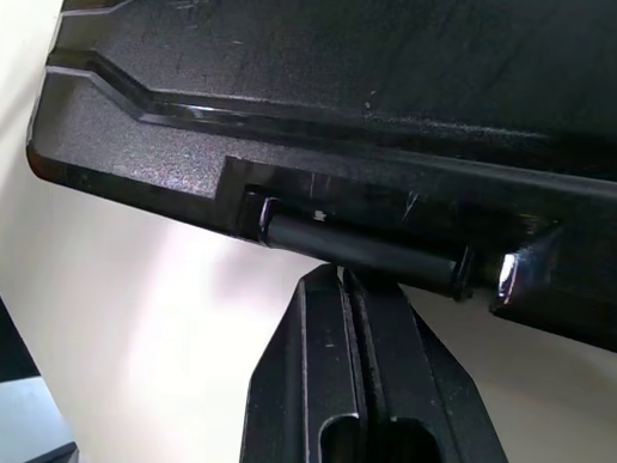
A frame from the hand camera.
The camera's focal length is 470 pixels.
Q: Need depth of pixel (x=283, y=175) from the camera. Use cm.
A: 8.1
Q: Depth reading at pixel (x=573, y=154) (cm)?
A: 6.4
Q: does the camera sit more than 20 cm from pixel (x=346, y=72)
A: no
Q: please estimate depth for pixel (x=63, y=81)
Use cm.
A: 11.1
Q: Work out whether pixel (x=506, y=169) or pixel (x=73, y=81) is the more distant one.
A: pixel (x=73, y=81)
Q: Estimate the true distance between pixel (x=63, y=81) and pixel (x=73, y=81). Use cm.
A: 0.4
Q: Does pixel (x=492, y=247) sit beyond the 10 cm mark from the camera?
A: no
